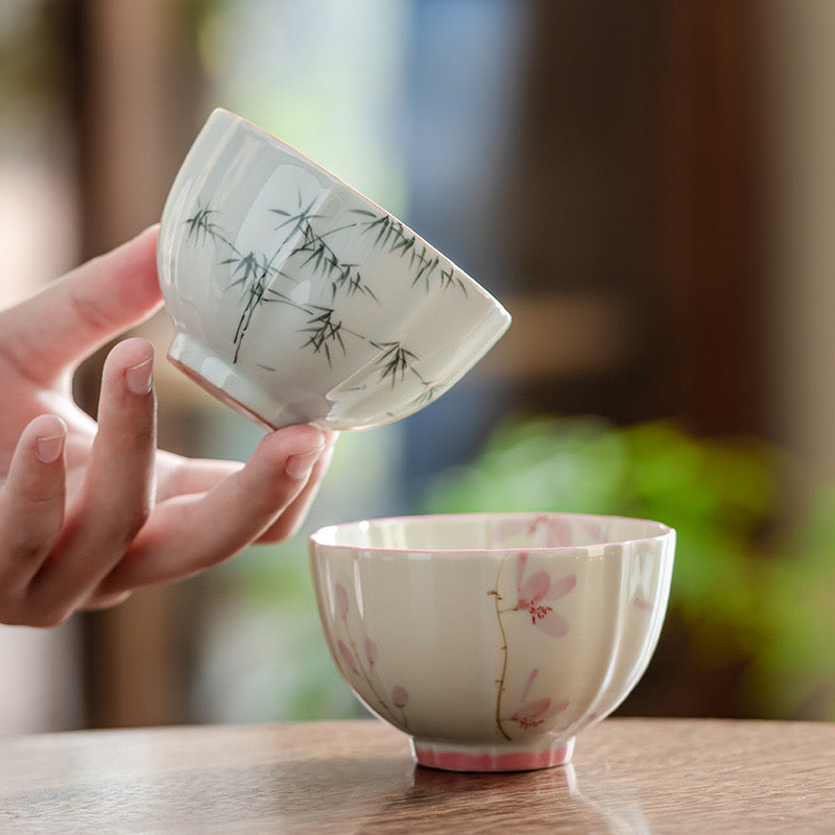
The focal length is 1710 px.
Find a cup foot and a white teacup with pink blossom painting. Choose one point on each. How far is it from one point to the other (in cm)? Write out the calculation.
Cup foot: pixel (491, 756), depth ≈ 39.5 cm
White teacup with pink blossom painting: pixel (494, 626), depth ≈ 37.9 cm
Offset in the image plane ≈ 3.2 cm
Depth offset = 39.5 − 37.9 = 1.6 cm
Straight-line distance = √(offset in the image plane² + depth offset²) = √(3.2² + 1.6²) = 3.6 cm
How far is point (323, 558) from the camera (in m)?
0.398
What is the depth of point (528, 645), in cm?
38.2
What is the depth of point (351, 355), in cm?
38.4
